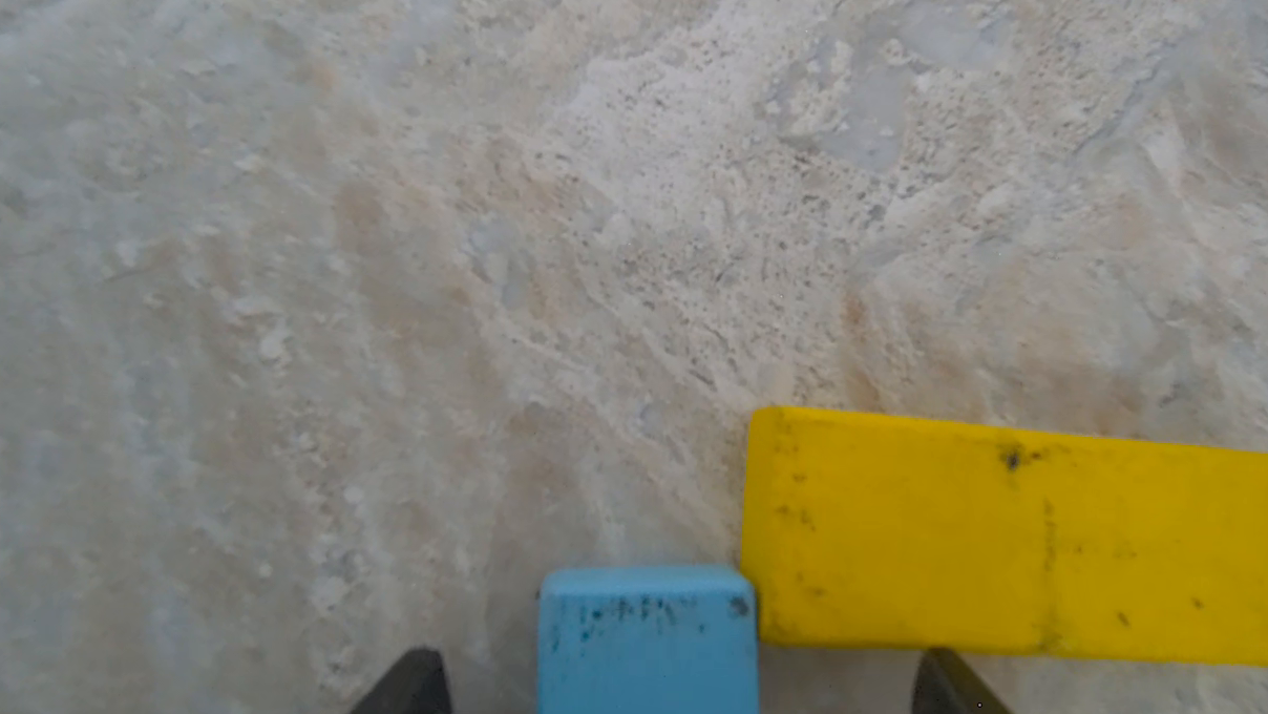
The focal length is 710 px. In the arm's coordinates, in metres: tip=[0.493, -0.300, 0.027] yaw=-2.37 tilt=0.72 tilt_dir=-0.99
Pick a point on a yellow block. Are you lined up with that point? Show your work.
Yellow block: at (923, 533)
Where the gripper would land, going straight down: (683, 675)
Offset right in the image ≈ 0.033 m
Offset up in the image ≈ 0.017 m
Image right, in the arm's axes = (cos(yaw), sin(yaw)) = (cos(-2.37), sin(-2.37)) = (-0.717, -0.697)
Image up, in the arm's axes = (-sin(yaw), cos(yaw)) = (0.697, -0.717)
Move = offset right · image right + offset up · image up = 0.033 · (-0.717, -0.697) + 0.017 · (0.697, -0.717) = (-0.012, -0.035) m
Goal = tip + move = (0.493, -0.300) + (-0.012, -0.035) = (0.481, -0.335) m
Distance to move = √((-0.012)² + (-0.035)²) = 0.037 m
Lined up (within 0.02 m)? 0.037 ≥ 0.02, so no
